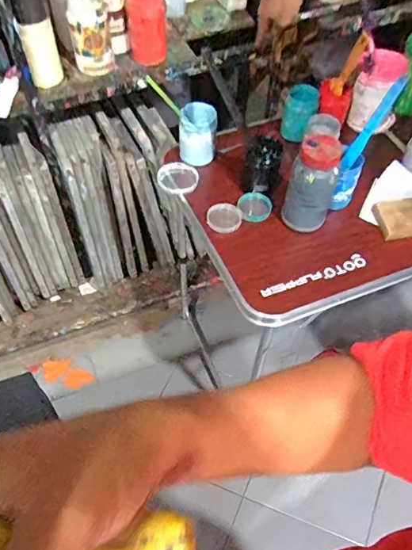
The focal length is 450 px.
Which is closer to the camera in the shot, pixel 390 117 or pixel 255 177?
pixel 255 177

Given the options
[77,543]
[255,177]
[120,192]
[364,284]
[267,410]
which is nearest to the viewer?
[77,543]

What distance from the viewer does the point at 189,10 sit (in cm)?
156.4

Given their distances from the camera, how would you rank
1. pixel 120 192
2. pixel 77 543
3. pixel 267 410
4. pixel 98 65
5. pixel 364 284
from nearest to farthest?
pixel 77 543 < pixel 267 410 < pixel 364 284 < pixel 98 65 < pixel 120 192

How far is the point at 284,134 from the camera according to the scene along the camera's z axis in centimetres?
135.1

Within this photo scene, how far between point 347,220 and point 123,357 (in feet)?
3.110

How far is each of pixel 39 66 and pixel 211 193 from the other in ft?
1.681

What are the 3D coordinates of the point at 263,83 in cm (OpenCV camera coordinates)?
(17.2, -53.7, 162.1)

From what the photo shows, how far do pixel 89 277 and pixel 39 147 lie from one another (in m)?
0.513

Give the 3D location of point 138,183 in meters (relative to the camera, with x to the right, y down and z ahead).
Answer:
(-0.206, -0.238, 1.479)

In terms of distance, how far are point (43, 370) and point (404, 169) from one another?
4.061ft

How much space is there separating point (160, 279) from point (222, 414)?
1.515 m

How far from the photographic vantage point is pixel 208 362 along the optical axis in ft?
5.304

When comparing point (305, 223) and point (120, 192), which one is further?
point (120, 192)

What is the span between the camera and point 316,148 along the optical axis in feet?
3.312

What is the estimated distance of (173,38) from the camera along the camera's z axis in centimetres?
145.9

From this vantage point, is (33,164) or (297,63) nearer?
(33,164)

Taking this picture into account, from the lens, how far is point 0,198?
136.3 centimetres

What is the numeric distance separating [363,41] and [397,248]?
47.4 centimetres

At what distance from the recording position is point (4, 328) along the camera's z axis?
1.540 meters

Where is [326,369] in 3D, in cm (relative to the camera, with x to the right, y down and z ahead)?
(8.5, 7.1, 31.6)

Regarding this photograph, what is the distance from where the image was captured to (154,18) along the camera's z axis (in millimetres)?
1335

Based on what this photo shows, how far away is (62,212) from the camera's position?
1.492 m
